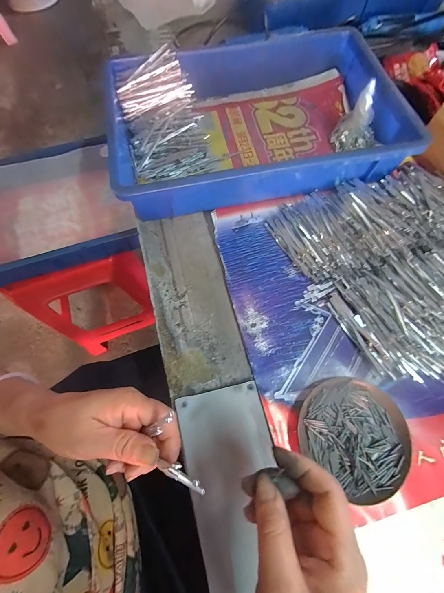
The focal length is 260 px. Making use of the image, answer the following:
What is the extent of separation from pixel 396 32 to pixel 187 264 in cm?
64.7

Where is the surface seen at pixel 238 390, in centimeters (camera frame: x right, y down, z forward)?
(2.0, 10.9, 29.5)

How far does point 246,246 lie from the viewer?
374 mm

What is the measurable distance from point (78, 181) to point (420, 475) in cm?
80.4

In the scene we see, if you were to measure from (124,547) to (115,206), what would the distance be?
2.011ft

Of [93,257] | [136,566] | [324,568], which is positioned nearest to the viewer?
[324,568]

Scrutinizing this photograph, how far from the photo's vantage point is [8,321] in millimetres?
1039

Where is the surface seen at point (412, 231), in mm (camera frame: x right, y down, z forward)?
(253, -87, 340)

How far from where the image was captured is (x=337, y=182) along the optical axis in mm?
396

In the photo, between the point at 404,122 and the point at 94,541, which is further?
the point at 404,122

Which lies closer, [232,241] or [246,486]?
[246,486]

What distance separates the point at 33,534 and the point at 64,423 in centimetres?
10.8

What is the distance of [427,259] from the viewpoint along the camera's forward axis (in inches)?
13.49

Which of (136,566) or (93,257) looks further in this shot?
(93,257)

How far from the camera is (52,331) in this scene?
39.86 inches

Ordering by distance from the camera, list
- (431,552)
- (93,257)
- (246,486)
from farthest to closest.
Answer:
(93,257), (431,552), (246,486)

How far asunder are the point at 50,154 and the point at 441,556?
2.983 feet

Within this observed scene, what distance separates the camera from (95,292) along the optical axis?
105.1 centimetres

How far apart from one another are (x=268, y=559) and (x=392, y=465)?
0.628 ft

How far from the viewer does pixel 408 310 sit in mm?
315

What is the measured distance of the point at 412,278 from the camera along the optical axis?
332 millimetres

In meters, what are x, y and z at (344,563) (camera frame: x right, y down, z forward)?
(0.072, 0.157, 0.150)

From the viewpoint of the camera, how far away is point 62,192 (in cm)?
61.4
